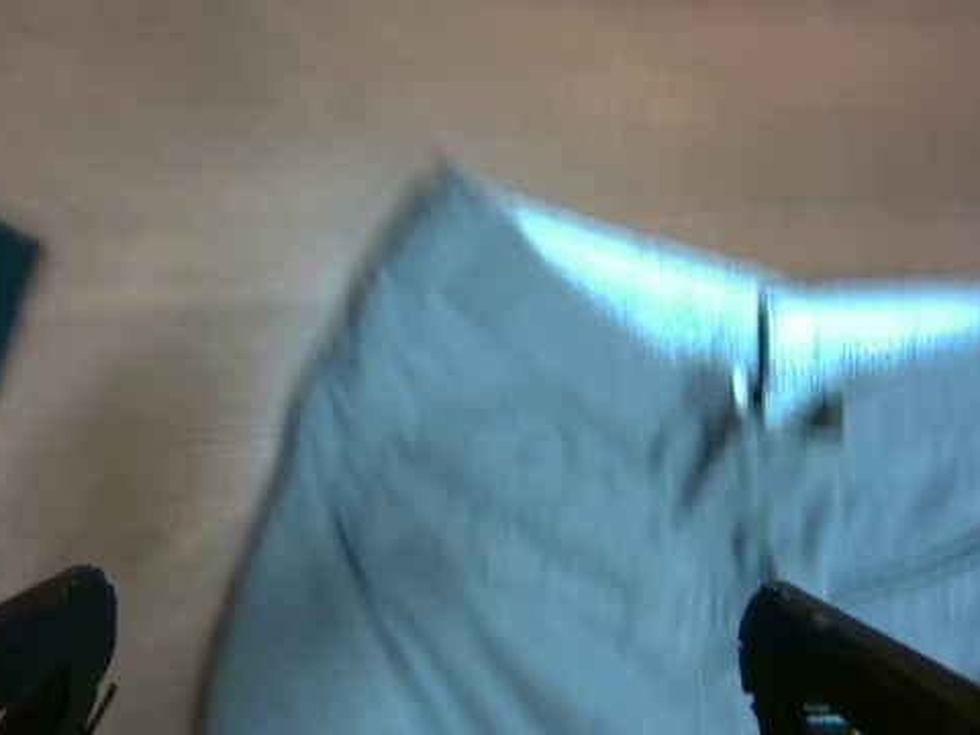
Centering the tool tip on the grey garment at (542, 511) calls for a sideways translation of 5 centimeters right.
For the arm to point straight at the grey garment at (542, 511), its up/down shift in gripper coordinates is 12 centimeters down.
